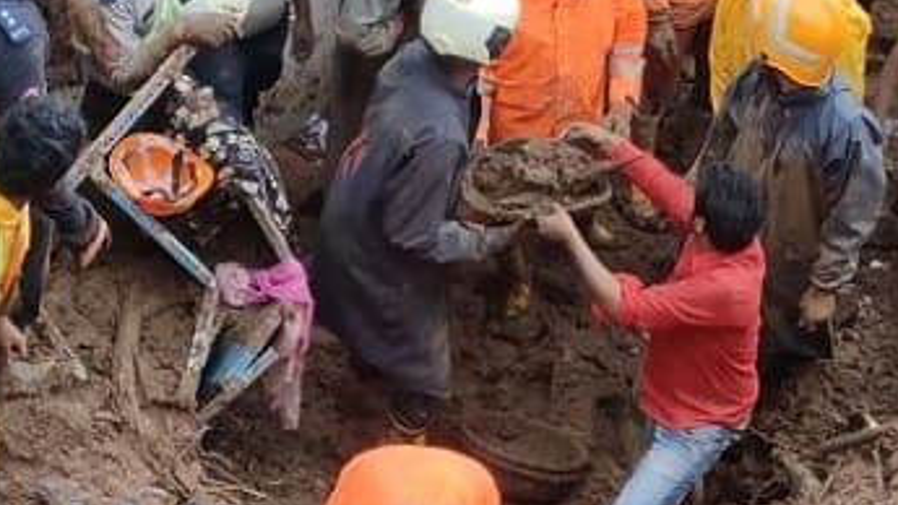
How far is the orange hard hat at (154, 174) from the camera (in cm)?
714.1
